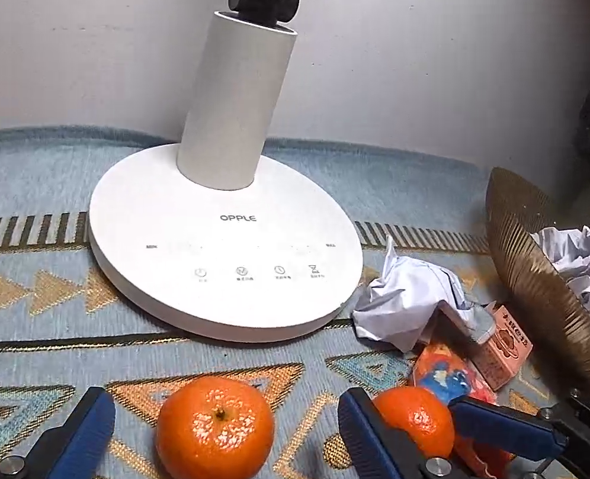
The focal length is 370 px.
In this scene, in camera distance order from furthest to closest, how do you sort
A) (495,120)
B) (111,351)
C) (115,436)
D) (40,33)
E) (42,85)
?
(495,120) > (42,85) > (40,33) > (111,351) > (115,436)

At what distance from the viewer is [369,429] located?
90 mm

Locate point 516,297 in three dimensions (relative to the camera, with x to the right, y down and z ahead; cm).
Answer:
(18.0, 3.7, 25.1)

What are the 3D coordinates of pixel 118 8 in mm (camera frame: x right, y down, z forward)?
(-103, -157, 182)

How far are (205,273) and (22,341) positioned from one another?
8.7cm

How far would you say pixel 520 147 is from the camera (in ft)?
1.357

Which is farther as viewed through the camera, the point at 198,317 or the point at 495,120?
the point at 495,120

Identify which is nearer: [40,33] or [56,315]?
[56,315]

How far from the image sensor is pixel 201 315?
0.141m

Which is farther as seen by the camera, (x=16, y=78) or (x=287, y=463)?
(x=16, y=78)

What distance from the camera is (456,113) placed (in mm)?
344

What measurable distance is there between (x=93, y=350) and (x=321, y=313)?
4.06 inches

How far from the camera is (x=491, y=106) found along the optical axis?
352mm

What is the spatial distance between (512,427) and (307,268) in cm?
12.6

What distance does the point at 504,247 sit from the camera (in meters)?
0.252

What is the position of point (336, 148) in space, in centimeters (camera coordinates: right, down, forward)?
(3.9, -8.2, 32.4)

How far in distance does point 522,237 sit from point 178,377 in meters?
0.242

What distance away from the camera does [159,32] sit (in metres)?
0.205

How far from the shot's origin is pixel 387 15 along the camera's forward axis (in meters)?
0.251

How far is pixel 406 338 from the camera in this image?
17.8 cm

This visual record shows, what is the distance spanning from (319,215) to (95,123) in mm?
172

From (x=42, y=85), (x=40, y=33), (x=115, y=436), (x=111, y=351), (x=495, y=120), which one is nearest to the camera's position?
(x=115, y=436)

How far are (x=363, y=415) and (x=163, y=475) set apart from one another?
7.2 cm
